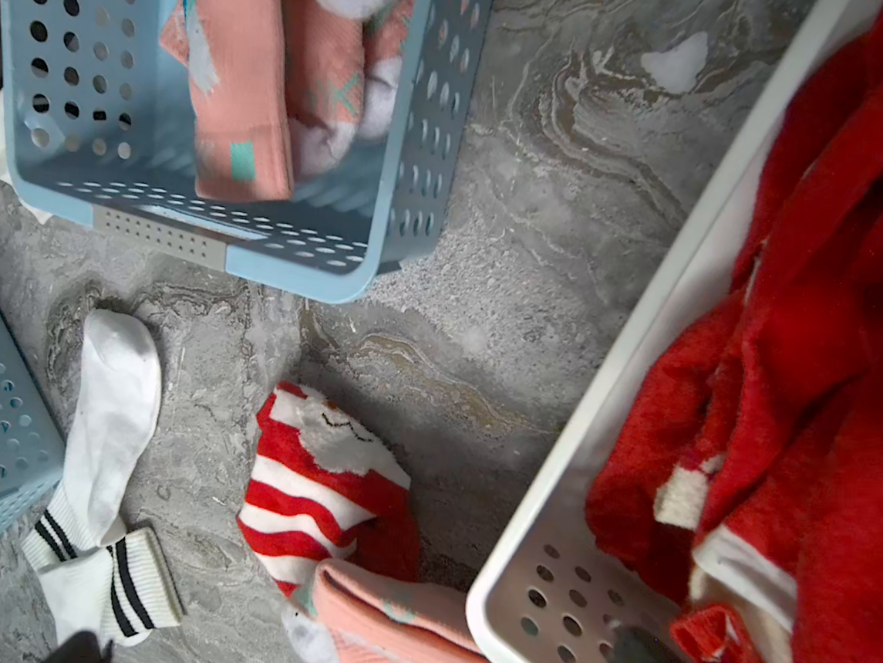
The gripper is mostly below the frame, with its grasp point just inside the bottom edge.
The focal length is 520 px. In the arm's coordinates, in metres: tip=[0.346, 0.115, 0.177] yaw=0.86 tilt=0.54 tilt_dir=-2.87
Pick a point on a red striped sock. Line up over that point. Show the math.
Red striped sock: pixel (328, 483)
Spot straight below the gripper: (528, 423)
Error right in the image ≈ -0.088 m
Error up in the image ≈ -0.031 m
Image right, in the arm's axes = (cos(yaw), sin(yaw)) = (cos(0.86), sin(0.86)) = (0.652, 0.758)
Image up, in the arm's axes = (-sin(yaw), cos(yaw)) = (-0.758, 0.652)
Move = error right × image right + error up × image up = -0.088 × (0.652, 0.758) + (-0.031) × (-0.758, 0.652) = (-0.034, -0.087) m
New position = tip + move = (0.346, 0.115) + (-0.034, -0.087) = (0.312, 0.028) m
Length of the move = √((-0.034)² + (-0.087)²) = 0.093 m
Lined up to begin with (within 0.02 m)? 0.093 ≥ 0.02, so no
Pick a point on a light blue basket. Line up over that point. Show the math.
Light blue basket: pixel (97, 88)
Spot straight below the gripper: (528, 423)
Error right in the image ≈ -0.229 m
Error up in the image ≈ 0.156 m
Image right, in the arm's axes = (cos(yaw), sin(yaw)) = (cos(0.86), sin(0.86)) = (0.652, 0.758)
Image up, in the arm's axes = (-sin(yaw), cos(yaw)) = (-0.758, 0.652)
Move = error right × image right + error up × image up = -0.229 × (0.652, 0.758) + 0.156 × (-0.758, 0.652) = (-0.268, -0.072) m
New position = tip + move = (0.346, 0.115) + (-0.268, -0.072) = (0.078, 0.043) m
Length of the move = √((-0.268)² + (-0.072)²) = 0.278 m
Lined up to begin with (within 0.02 m)? 0.278 ≥ 0.02, so no
